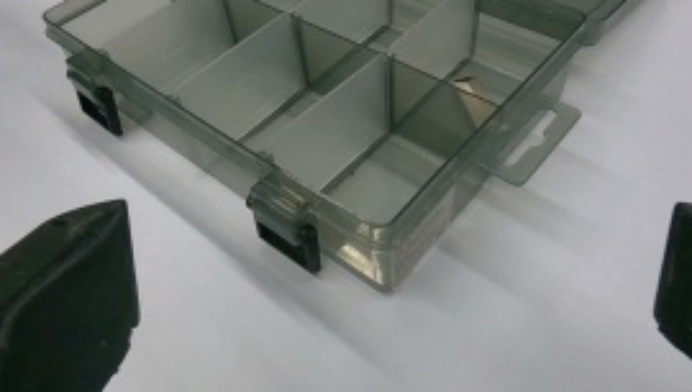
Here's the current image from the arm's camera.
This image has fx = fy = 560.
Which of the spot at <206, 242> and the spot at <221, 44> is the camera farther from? spot at <221, 44>
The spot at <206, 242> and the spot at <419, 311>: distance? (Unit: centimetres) 8.3
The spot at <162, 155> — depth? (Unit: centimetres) 24.0
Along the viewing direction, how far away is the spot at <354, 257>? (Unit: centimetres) 18.0
